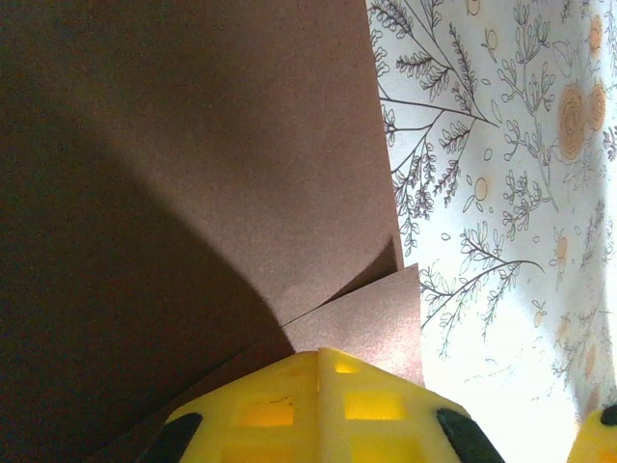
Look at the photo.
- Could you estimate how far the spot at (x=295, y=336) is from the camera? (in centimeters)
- Roughly 9.1 centimeters.
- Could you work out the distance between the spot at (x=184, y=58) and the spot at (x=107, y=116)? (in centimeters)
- Roughly 1.8 centimeters.
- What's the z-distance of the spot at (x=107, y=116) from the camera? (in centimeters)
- Roughly 6.2 centimeters.
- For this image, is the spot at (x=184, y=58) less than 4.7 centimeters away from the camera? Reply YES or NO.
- NO.
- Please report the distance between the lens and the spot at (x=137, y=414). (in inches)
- Roughly 2.8 inches.
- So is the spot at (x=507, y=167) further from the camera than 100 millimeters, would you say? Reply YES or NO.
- YES.
